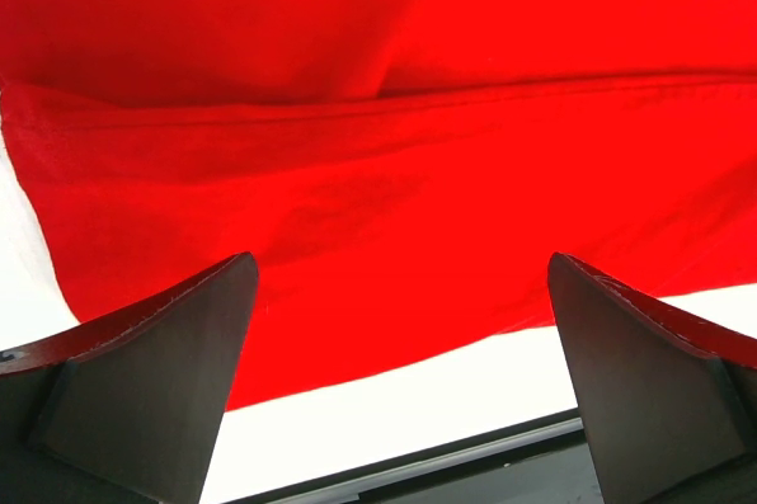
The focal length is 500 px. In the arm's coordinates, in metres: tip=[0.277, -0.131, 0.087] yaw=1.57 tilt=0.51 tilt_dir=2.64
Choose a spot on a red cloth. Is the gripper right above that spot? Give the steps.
Red cloth: at (231, 71)
Where the gripper would land: (361, 183)
Error right in the picture ≈ -0.045 m
Error up in the picture ≈ 0.047 m
Picture right, in the arm's axes = (cos(yaw), sin(yaw)) = (cos(1.57), sin(1.57)) = (0.001, 1.000)
Picture up, in the arm's axes = (-sin(yaw), cos(yaw)) = (-1.000, 0.001)
Move = error right * picture right + error up * picture up = -0.045 * (0.001, 1.000) + 0.047 * (-1.000, 0.001) = (-0.047, -0.045) m
Goal = tip + move = (0.277, -0.131) + (-0.047, -0.045) = (0.230, -0.176) m
Distance to move = sqrt((-0.047)^2 + (-0.045)^2) = 0.065 m
Lined up (within 0.02 m)? 0.065 >= 0.02, so no
